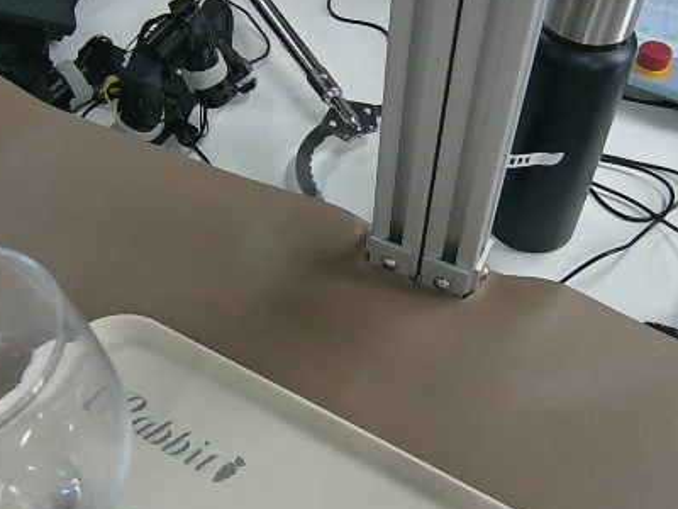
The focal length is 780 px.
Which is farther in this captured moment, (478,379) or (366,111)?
(366,111)

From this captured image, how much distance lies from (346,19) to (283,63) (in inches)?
4.08

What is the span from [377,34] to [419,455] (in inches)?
20.68

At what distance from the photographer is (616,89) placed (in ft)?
1.635

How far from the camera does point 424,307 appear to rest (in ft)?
1.459

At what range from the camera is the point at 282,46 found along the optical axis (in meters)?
0.782

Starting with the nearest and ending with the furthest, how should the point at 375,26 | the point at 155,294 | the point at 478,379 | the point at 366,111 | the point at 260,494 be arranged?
the point at 260,494, the point at 478,379, the point at 155,294, the point at 366,111, the point at 375,26

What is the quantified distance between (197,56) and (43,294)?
0.440 metres

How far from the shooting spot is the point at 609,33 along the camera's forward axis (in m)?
0.469

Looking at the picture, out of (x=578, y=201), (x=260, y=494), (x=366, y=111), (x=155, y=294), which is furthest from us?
(x=366, y=111)

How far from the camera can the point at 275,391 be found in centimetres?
40.3

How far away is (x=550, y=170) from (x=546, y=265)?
8.9cm

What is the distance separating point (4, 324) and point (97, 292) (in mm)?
235

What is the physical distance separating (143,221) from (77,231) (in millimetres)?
40

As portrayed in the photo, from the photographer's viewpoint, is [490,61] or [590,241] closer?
[490,61]

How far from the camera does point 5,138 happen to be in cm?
53.1

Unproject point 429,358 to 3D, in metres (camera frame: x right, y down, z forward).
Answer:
(0.048, 0.056, 0.425)

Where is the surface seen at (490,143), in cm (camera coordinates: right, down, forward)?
(7.1, -5.2, 36.5)

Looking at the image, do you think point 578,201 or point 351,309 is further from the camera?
point 578,201

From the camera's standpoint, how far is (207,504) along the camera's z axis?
373 millimetres

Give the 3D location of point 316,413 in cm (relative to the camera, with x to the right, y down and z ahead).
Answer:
(-1.1, 7.9, 39.6)

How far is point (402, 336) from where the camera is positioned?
17.07 inches

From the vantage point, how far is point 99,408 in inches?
8.62
